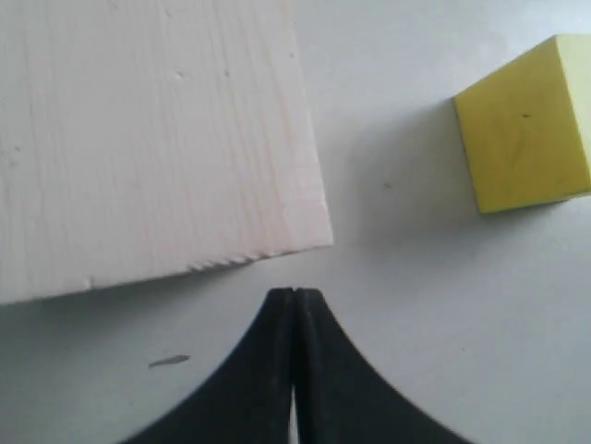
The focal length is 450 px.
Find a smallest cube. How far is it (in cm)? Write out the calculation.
Pixel: (526, 115)
Endpoints: (520, 56), (546, 202)
Apparent size = √((546 - 520)² + (202 - 56)²) = 148 px
Physical size ≈ 6.0 cm
Distance from the camera = focal length · physical size / apparent size = 450 · 6.0 / 148 = 18.2 cm
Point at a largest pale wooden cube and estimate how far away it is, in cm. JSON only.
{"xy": [159, 152], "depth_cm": 9.8}
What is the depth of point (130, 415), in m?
0.158
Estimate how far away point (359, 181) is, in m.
0.201
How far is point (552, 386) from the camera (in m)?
0.214
